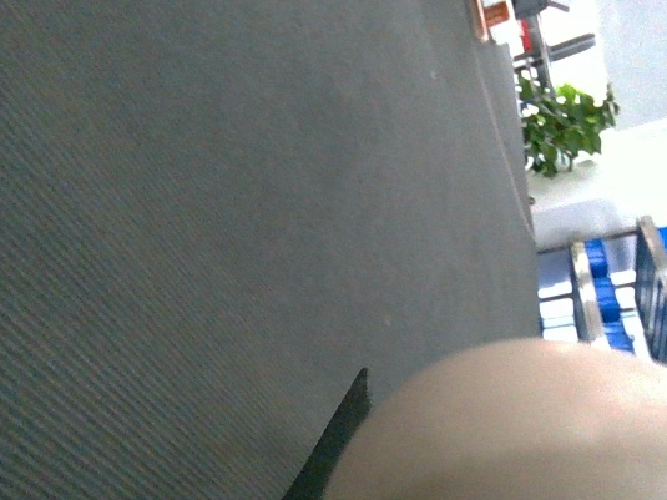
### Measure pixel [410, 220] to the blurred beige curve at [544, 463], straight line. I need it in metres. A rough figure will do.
0.33 m

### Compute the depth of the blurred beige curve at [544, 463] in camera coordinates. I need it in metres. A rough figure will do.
0.06 m

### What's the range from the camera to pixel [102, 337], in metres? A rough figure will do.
0.13 m

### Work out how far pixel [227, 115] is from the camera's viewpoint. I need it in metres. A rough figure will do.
0.20 m

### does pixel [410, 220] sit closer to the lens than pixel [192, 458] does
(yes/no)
No

